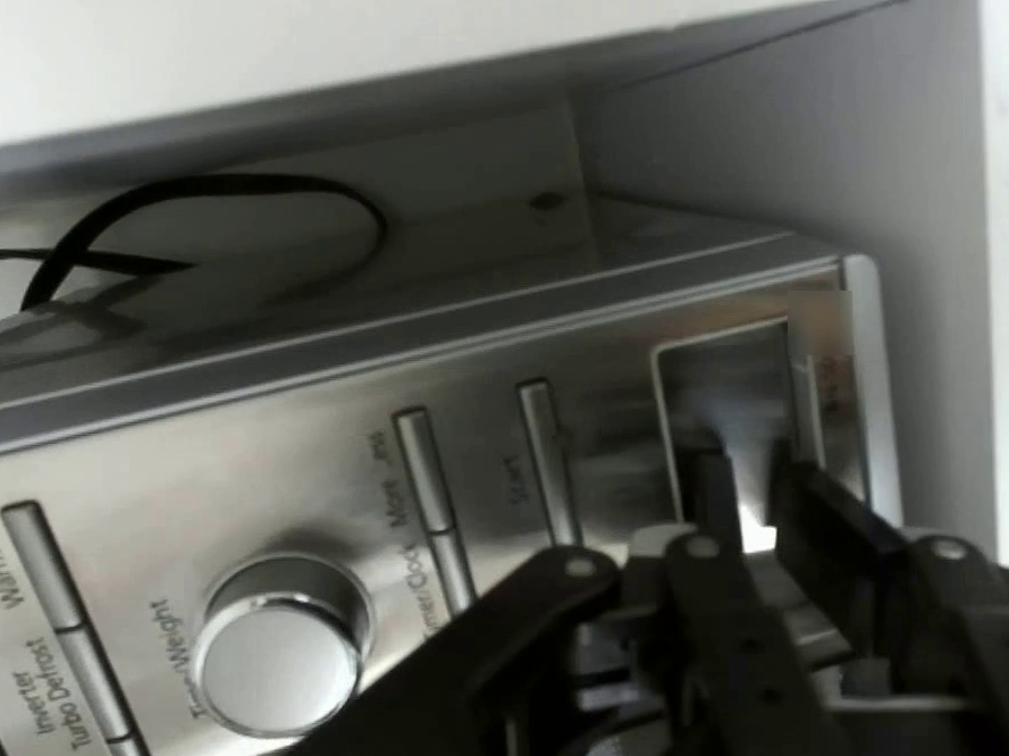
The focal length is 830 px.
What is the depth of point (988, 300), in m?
0.152
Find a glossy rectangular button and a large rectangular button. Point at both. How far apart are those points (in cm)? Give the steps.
Glossy rectangular button: pixel (24, 518), depth ≈ 12.8 cm
Large rectangular button: pixel (417, 441), depth ≈ 13.8 cm
Difference across the image ≈ 5.9 cm
Depth difference = 13.8 - 12.8 = 1.0 cm
Total distance = sqrt(difference across the image^2 + depth difference^2) = sqrt(5.9^2 + 1.0^2) = 6.0 cm
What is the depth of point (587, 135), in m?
0.459
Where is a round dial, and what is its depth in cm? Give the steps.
Pixel: (286, 622)
Opposite edges: (263, 736), (299, 555)
Apparent span = sqrt((299 - 263)^2 + (736 - 555)^2) = 185 px
True span ≈ 2.9 cm
Distance = focal length * true span / apparent span = 830 * 2.9 / 185 = 13.0 cm
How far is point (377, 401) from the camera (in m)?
0.136
